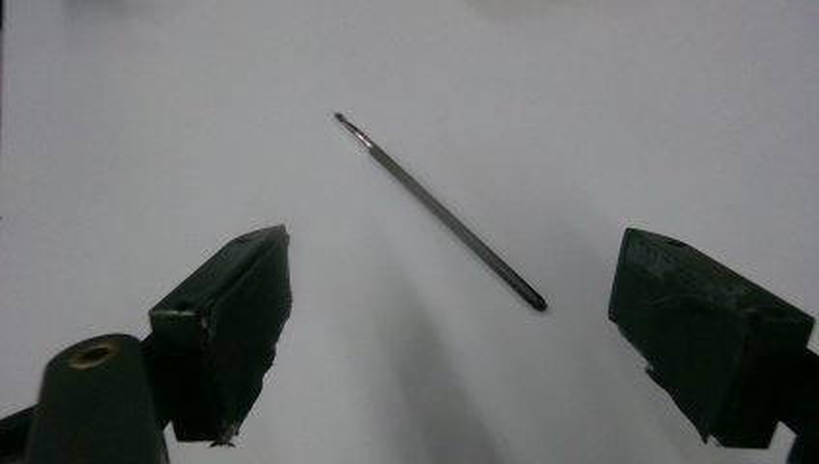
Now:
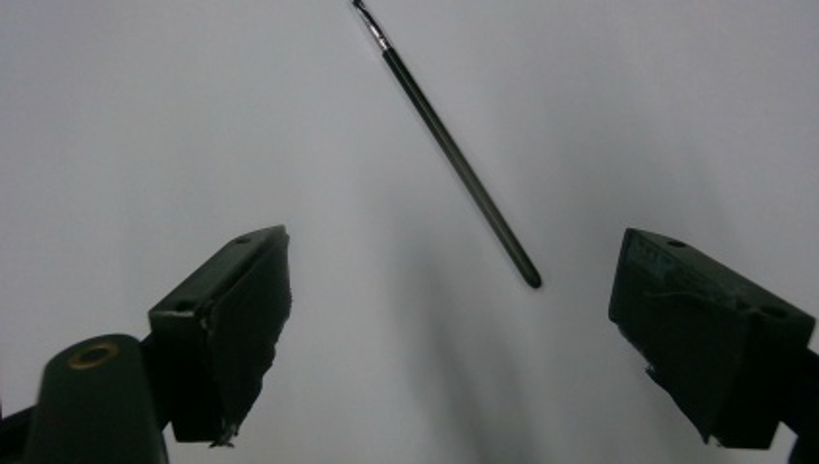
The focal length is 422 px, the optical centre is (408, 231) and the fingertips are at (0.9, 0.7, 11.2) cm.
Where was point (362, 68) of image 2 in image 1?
[349, 161]
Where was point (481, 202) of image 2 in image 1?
[474, 246]
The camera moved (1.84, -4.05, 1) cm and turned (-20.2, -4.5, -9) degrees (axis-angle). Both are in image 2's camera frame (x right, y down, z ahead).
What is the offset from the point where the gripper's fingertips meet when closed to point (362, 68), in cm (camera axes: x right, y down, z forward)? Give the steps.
Match in image 1: (349, 161)
Lens distortion: small
With the camera's turn undone = (349, 161) rotated by (20.2, 4.5, 9) degrees = (403, -14)
Disparity in y = -14 - 68 = -82 px
Pixels from centre = -14 - 231 = -245 px
Depth = (focal length * move down - pixels from centre * move ahead) / disparity = (422 * (-4.05) - (-245) * 1) / (-82) = (-1709.1 - (-245)) / (-82) = -1464.1 / (-82) = 17.9 cm
Right of the camera = (x - centre x) * depth / focal length = (362 - 408) * 17.9 / 422 = -2.0 cm
Down from the camera = (y - centre y) * depth / focal length = (68 - 231) * 17.9 / 422 = -6.9 cm
Offset = (right, down, depth) - fingertips = (-2.0, -6.9, 17.9) - (0.9, 0.7, 11.2) = (-2.9, -7.6, 6.7) cm
Between the fingers? no
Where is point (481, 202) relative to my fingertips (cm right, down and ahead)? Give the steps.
Match in image 1: (474, 246)
Lens distortion: small
With the camera's turn undone = (474, 246) rotated by (20.2, 4.5, 9) degrees = (522, 106)
Disparity in y = 106 - 202 = -96 px
Pixels from centre = 106 - 231 = -125 px
Depth = (focal length * move down - pixels from centre * move ahead) / disparity = (422 * (-4.05) - (-125) * 1) / (-96) = (-1709.1 - (-125)) / (-96) = -1584.1 / (-96) = 16.5 cm
Right of the camera = (x - centre x) * depth / focal length = (481 - 408) * 16.5 / 422 = 2.9 cm
Down from the camera = (y - centre y) * depth / focal length = (202 - 231) * 16.5 / 422 = -1.1 cm
Offset = (right, down, depth) - fingertips = (2.9, -1.1, 16.5) - (0.9, 0.7, 11.2) = (2.0, -1.8, 5.3) cm
Between the fingers? no
